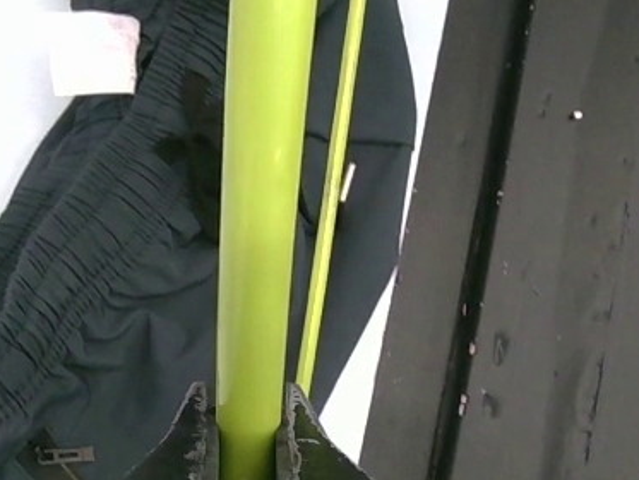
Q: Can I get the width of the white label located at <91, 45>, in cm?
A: 3.6
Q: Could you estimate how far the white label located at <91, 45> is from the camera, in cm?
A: 28.2
